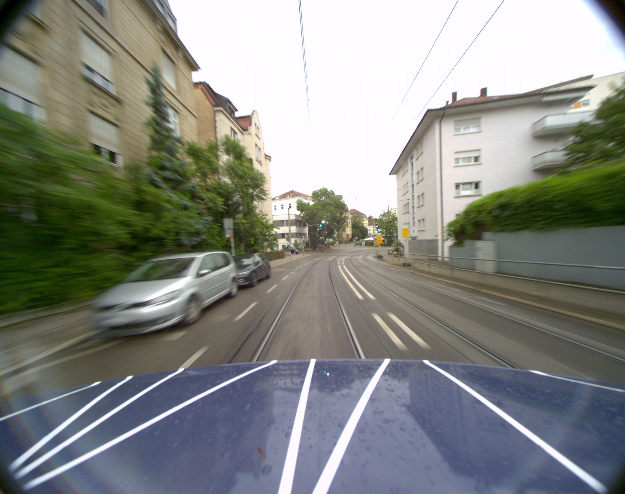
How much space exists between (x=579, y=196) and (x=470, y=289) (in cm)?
397

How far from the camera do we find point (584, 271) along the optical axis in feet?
21.1

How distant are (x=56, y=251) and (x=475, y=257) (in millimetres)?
15794

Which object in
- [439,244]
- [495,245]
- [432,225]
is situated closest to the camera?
[495,245]

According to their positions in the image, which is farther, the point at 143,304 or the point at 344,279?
the point at 344,279

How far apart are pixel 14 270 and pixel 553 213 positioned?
15.2 meters

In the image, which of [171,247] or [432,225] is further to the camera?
[432,225]

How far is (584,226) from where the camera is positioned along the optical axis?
6.48 m

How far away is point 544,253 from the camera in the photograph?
7602mm

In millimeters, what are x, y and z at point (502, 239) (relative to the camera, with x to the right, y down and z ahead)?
(8059, -407, 9364)

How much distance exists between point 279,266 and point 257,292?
11.7 meters

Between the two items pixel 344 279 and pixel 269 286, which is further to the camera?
pixel 344 279

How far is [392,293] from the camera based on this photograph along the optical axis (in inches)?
310

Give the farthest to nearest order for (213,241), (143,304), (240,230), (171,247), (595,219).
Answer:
(240,230), (213,241), (171,247), (595,219), (143,304)

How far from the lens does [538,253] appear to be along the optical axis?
25.6ft

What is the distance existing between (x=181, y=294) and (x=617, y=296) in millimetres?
10897

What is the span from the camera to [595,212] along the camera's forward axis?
245 inches

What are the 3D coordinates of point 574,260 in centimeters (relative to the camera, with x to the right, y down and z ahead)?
(798, 34, 671)

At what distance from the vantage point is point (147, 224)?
868cm

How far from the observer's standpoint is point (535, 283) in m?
8.01

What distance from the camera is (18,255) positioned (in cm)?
525

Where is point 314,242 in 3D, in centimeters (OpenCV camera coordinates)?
(29, -200, 6314)

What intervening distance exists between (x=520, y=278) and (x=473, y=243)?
3.25m
